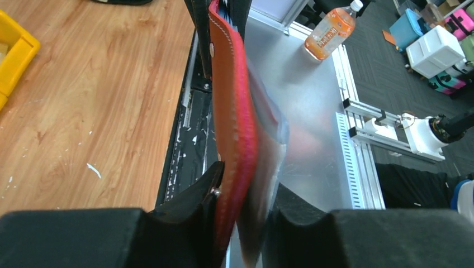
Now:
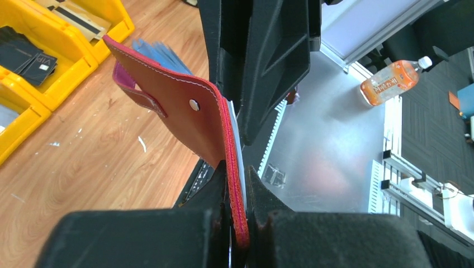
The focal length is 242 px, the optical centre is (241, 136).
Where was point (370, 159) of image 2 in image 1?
[333, 112]
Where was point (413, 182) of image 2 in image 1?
[376, 122]
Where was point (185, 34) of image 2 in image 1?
[106, 37]
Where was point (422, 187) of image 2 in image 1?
[384, 124]
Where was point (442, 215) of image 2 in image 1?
[407, 144]
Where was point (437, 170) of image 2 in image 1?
[391, 104]
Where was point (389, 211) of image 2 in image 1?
[363, 156]
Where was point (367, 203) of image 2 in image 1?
[342, 155]
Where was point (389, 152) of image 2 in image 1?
[347, 100]
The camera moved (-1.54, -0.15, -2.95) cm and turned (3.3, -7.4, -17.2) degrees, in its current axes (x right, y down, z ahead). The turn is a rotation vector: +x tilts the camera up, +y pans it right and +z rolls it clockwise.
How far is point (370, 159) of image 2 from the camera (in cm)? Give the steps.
Match in image 1: (333, 112)
Lens distortion: small
Corrected for the turn = (333, 112) rotated by (-3.3, 7.4, 17.2) degrees = (371, 160)
Shift in x = 371 − 370 = 1 px, too small to triangulate
Depth ≈ 74.0 cm
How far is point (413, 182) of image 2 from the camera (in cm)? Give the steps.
Match in image 1: (376, 122)
Lens distortion: small
Corrected for the turn = (376, 122) rotated by (-3.3, 7.4, 17.2) degrees = (416, 184)
Shift in x = 416 − 413 = 3 px, too small to triangulate
Depth ≈ 77.2 cm
